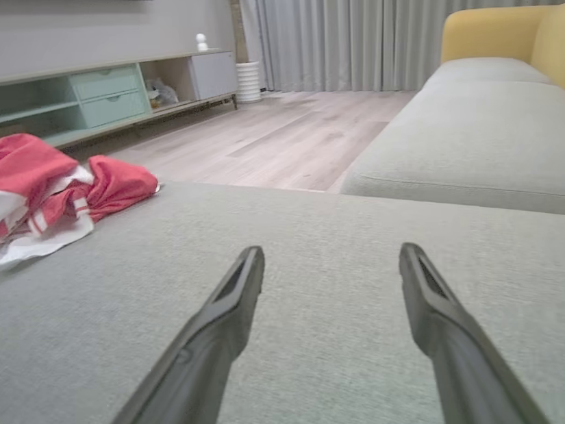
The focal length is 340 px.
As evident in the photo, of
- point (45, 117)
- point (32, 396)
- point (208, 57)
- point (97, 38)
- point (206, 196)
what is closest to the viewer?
point (32, 396)

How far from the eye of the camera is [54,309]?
11.63 inches

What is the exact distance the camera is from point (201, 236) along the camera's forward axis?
36.4 centimetres

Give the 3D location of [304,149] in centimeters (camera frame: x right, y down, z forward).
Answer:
(12.6, -34.7, 190.9)

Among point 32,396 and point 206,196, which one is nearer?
point 32,396

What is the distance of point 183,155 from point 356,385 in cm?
199.9

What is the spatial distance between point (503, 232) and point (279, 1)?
3.970m

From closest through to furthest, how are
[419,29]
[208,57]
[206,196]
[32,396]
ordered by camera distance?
[32,396], [206,196], [208,57], [419,29]

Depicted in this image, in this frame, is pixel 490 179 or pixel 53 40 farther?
pixel 53 40

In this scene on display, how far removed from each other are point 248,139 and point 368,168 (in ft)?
5.499

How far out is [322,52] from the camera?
3603 millimetres

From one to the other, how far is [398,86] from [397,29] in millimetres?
519

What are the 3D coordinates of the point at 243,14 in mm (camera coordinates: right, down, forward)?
(-391, -2041, 3638)

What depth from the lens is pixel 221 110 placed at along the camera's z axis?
3.174m

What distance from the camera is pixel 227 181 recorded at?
1.599 m

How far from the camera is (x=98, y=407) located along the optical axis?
0.208 meters

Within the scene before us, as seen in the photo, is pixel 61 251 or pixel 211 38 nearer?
pixel 61 251

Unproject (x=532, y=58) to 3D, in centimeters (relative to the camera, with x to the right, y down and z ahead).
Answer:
(161.5, -100.4, 201.6)

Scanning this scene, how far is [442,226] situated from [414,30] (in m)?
3.460

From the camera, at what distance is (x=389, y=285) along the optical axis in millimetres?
251

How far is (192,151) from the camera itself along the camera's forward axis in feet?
6.899

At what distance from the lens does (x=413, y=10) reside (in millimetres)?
3050

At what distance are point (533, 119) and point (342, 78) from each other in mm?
3144
